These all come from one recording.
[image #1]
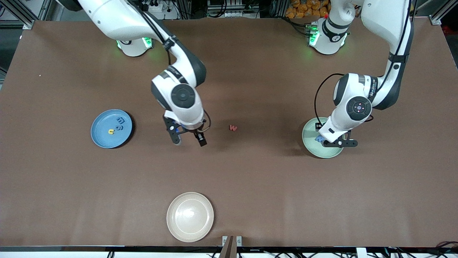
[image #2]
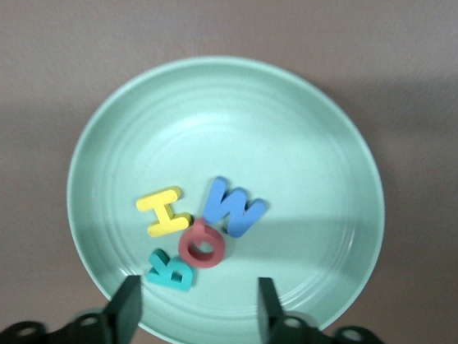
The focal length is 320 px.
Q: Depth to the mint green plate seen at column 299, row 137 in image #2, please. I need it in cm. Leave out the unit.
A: 20.0
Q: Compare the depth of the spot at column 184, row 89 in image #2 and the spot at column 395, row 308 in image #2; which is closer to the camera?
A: spot at column 184, row 89 in image #2
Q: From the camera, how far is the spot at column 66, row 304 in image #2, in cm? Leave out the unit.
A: 26.5
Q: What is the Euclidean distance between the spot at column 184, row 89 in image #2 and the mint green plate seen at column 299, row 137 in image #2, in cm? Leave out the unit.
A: 7.6
